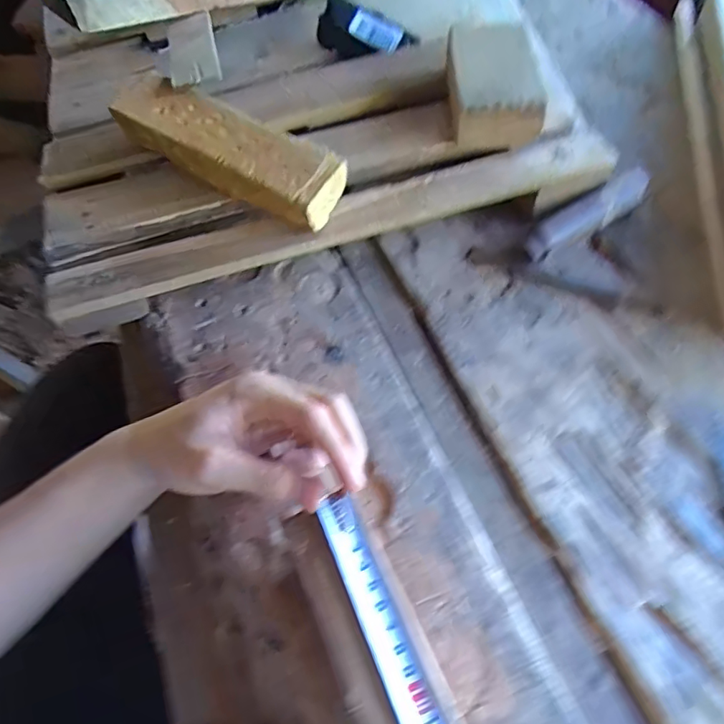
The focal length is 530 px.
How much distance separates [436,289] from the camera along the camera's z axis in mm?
438

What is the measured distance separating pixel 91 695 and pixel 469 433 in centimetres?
34.5

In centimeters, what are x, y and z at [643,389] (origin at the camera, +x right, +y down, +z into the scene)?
(20.1, 2.0, 37.4)

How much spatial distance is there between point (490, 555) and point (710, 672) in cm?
12.4

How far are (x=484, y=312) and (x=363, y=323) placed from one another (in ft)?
0.324

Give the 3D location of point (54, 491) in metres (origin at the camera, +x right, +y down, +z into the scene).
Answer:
(-0.190, 0.080, 0.325)

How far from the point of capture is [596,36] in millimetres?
617

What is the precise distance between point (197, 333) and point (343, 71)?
30.6 centimetres

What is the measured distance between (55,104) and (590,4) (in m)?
0.651

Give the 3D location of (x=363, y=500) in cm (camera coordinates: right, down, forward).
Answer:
(0.1, 9.1, 34.3)

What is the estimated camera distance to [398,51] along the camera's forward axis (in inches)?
21.24

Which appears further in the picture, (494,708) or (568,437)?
(568,437)

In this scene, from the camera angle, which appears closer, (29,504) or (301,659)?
(301,659)

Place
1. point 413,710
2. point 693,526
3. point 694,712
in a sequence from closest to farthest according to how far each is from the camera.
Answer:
point 413,710
point 694,712
point 693,526

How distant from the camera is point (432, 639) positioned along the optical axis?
29.6cm

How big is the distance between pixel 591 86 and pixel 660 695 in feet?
1.869

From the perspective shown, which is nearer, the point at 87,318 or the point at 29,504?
the point at 29,504

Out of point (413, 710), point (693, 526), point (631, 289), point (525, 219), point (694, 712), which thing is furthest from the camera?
point (525, 219)

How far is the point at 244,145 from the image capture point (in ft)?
1.379

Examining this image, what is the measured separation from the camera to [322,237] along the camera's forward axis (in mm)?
422

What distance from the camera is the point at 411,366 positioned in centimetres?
40.5

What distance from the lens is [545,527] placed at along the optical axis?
0.329 metres

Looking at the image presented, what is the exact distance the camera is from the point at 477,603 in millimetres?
305
